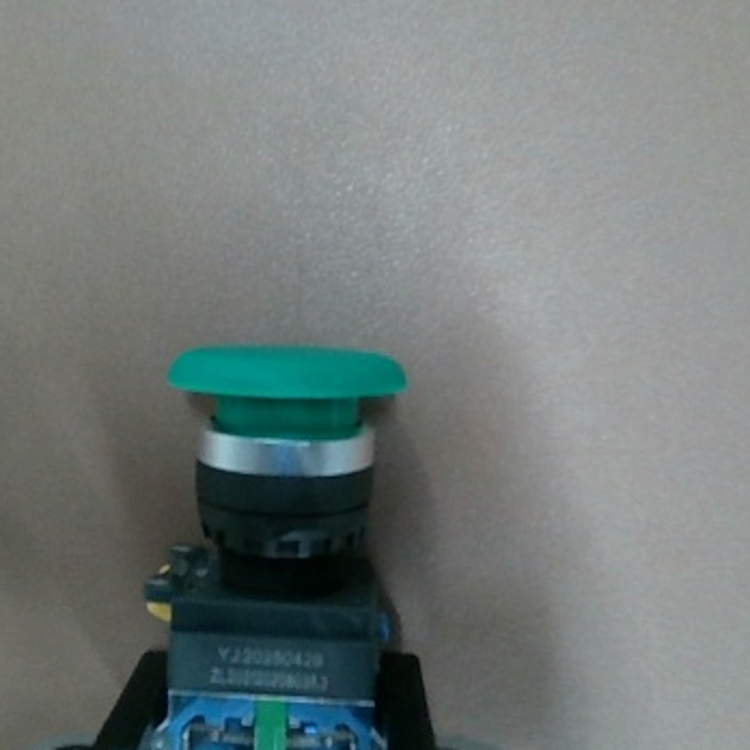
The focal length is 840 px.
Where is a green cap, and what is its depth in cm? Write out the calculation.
Location: (274, 389)
Edges: (199, 393), (395, 393)
Size in pixels = 395 - 199 = 196 px
Real size ≈ 3.0 cm
Depth = focal length · real size / size in pixels = 840 · 3.0 / 196 = 12.9 cm
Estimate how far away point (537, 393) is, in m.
0.151
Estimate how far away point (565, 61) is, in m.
0.146
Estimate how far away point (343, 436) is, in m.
0.127
